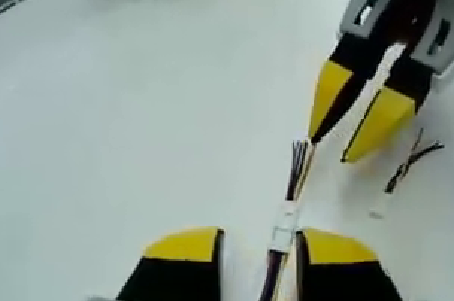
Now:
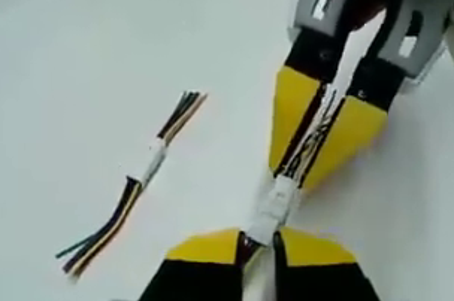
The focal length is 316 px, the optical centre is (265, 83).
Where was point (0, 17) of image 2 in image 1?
[39, 61]
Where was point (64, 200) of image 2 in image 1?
hidden
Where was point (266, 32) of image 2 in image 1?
hidden
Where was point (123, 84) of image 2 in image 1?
[218, 135]
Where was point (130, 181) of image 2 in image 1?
[274, 250]
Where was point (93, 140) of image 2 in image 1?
[207, 207]
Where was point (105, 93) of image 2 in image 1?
[200, 147]
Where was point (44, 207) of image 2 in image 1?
hidden
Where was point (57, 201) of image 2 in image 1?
hidden
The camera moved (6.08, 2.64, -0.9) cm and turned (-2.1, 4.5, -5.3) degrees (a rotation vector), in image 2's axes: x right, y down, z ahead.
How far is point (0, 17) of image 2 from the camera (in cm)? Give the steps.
Same point in image 1: (39, 61)
Lens distortion: too large to triangulate
Depth ≈ 35.5 cm
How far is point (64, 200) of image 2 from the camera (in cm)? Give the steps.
Same point in image 1: hidden, so can't triangulate
Depth ≈ 14.8 cm
